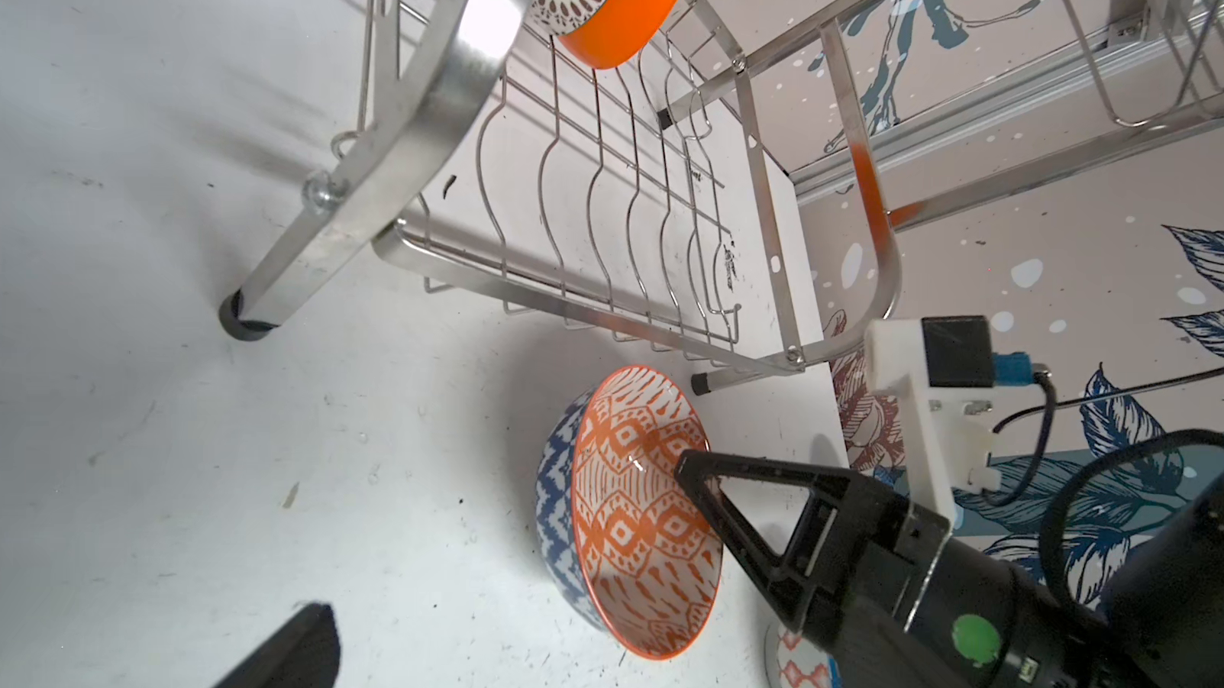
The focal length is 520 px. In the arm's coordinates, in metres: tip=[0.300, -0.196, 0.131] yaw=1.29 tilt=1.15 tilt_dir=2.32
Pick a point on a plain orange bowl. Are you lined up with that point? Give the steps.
Plain orange bowl: pixel (636, 8)
Where the gripper would land if lowered straight down: (295, 612)
Gap right in the image ≈ 0.049 m
Gap up in the image ≈ 0.222 m
Image right, in the arm's axes = (cos(yaw), sin(yaw)) = (cos(1.29), sin(1.29)) = (0.277, 0.961)
Image up, in the arm's axes = (-sin(yaw), cos(yaw)) = (-0.961, 0.277)
Move = gap right * image right + gap up * image up = 0.049 * (0.277, 0.961) + 0.222 * (-0.961, 0.277) = (-0.200, 0.109) m
New position = tip + move = (0.300, -0.196) + (-0.200, 0.109) = (0.100, -0.087) m
Length of the move = sqrt((-0.200)^2 + 0.109^2) = 0.228 m
Lined up (within 0.02 m)? 0.228 >= 0.02, so no
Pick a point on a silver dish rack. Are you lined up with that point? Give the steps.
Silver dish rack: pixel (646, 276)
Where the gripper would land if lowered straight down: (295, 612)
Gap right in the image ≈ 0.193 m
Gap up in the image ≈ 0.194 m
Image right, in the arm's axes = (cos(yaw), sin(yaw)) = (cos(1.29), sin(1.29)) = (0.277, 0.961)
Image up, in the arm's axes = (-sin(yaw), cos(yaw)) = (-0.961, 0.277)
Move = gap right * image right + gap up * image up = 0.193 * (0.277, 0.961) + 0.194 * (-0.961, 0.277) = (-0.133, 0.239) m
New position = tip + move = (0.300, -0.196) + (-0.133, 0.239) = (0.167, 0.043) m
Length of the move = sqrt((-0.133)^2 + 0.239^2) = 0.274 m
Lined up (within 0.02 m)? 0.274 >= 0.02, so no
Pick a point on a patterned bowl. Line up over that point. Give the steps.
Patterned bowl: pixel (631, 546)
Where the gripper would land if lowered straight down: (295, 612)
Gap right in the image ≈ 0.150 m
Gap up in the image ≈ 0.024 m
Image right, in the arm's axes = (cos(yaw), sin(yaw)) = (cos(1.29), sin(1.29)) = (0.277, 0.961)
Image up, in the arm's axes = (-sin(yaw), cos(yaw)) = (-0.961, 0.277)
Move = gap right * image right + gap up * image up = 0.150 * (0.277, 0.961) + 0.024 * (-0.961, 0.277) = (0.018, 0.151) m
New position = tip + move = (0.300, -0.196) + (0.018, 0.151) = (0.318, -0.045) m
Length of the move = sqrt(0.018^2 + 0.151^2) = 0.152 m
Lined up before the move (within 0.02 m)? 0.152 >= 0.02, so no
